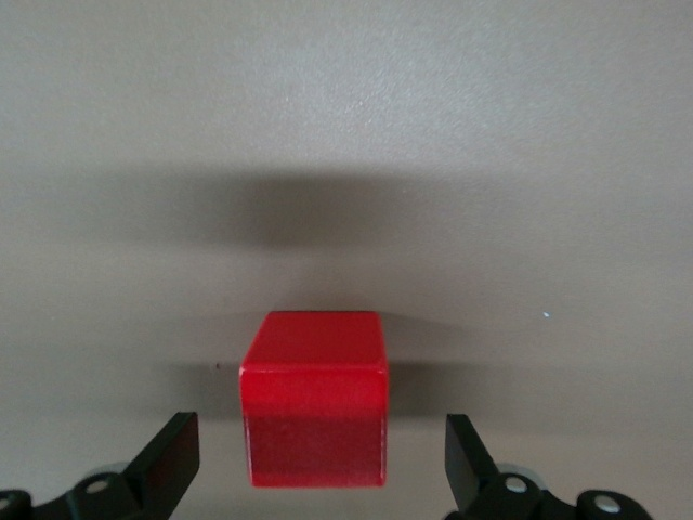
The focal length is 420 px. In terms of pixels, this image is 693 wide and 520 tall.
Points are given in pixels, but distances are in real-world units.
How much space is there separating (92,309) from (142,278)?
2.8 centimetres

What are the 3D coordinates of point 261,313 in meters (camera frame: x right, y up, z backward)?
(-0.038, -0.021, -0.182)

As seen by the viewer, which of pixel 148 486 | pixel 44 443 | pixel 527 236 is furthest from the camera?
pixel 44 443

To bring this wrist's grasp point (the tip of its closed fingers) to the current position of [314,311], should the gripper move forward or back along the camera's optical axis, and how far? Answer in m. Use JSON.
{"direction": "forward", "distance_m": 0.019}

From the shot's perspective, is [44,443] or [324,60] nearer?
[324,60]

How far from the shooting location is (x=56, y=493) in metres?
0.209

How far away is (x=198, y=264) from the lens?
6.93 inches

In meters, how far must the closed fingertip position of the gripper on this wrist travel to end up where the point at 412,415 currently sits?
0.052

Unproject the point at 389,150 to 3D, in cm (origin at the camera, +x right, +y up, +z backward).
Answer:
(1.5, 4.5, -16.3)

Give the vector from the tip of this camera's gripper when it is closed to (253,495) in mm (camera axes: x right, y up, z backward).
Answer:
(-38, -53, -45)

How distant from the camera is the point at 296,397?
140 millimetres

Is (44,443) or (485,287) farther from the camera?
(44,443)

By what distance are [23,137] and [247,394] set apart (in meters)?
0.133

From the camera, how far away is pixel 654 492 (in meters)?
0.208

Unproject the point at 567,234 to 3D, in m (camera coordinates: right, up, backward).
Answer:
(0.090, 0.012, -0.173)

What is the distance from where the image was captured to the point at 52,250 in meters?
0.174

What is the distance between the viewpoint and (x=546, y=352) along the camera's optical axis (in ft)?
0.615

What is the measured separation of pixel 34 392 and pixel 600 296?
259 millimetres

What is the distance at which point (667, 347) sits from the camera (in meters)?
0.187

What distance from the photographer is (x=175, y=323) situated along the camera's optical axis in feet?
0.601

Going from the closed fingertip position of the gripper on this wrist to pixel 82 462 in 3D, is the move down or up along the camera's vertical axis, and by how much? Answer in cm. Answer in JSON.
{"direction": "down", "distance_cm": 3.4}

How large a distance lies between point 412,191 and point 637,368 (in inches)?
5.23

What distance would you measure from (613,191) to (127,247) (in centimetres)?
20.0

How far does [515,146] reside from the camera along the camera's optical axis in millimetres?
163

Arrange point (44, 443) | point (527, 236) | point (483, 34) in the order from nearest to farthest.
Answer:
point (483, 34), point (527, 236), point (44, 443)

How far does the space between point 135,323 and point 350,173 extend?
11.4cm

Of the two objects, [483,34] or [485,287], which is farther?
[485,287]
